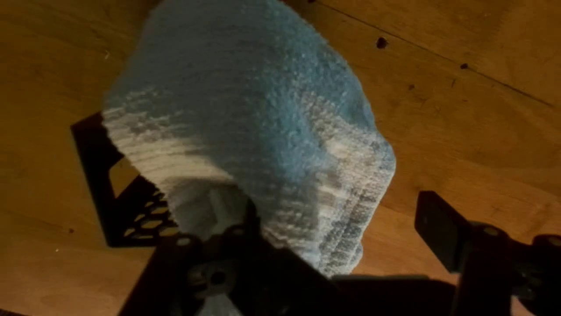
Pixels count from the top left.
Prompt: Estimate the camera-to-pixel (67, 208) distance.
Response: 344 mm

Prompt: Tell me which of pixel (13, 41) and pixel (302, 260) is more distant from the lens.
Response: pixel (13, 41)

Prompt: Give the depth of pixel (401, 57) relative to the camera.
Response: 278 mm

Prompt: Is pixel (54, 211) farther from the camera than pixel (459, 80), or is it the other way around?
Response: pixel (54, 211)

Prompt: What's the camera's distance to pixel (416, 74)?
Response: 284 mm

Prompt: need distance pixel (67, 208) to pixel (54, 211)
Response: 16 mm

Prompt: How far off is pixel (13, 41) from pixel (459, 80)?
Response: 387 mm

